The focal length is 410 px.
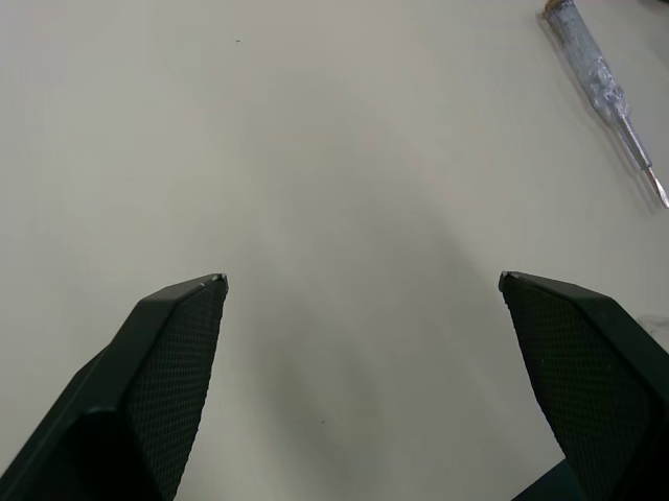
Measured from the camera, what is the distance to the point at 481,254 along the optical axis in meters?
0.173

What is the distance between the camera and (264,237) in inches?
6.68

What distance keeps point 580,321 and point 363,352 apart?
0.326ft

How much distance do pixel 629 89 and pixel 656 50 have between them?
0.034 metres

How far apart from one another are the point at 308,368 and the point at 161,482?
0.310 ft

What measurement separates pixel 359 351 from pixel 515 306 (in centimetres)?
7.7

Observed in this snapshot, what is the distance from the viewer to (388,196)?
0.178 m

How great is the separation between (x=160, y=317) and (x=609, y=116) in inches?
9.05

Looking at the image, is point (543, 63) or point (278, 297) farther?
point (543, 63)

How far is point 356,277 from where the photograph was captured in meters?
0.168

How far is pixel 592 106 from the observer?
0.204m

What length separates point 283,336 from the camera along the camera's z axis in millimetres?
159

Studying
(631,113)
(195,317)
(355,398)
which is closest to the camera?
(195,317)

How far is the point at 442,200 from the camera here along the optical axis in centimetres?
17.9

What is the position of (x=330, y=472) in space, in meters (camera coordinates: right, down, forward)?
(0.000, 0.080, 0.148)

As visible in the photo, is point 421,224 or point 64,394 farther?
point 421,224

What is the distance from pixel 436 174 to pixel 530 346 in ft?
0.357

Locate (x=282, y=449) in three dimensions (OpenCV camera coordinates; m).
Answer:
(-0.018, 0.072, 0.148)

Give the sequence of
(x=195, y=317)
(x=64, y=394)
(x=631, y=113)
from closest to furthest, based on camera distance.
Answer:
(x=64, y=394) → (x=195, y=317) → (x=631, y=113)

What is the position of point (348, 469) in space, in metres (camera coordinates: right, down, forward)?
(0.006, 0.080, 0.149)

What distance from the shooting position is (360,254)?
171 millimetres

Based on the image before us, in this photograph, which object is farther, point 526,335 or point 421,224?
point 421,224

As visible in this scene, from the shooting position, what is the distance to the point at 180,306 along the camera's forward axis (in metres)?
0.075
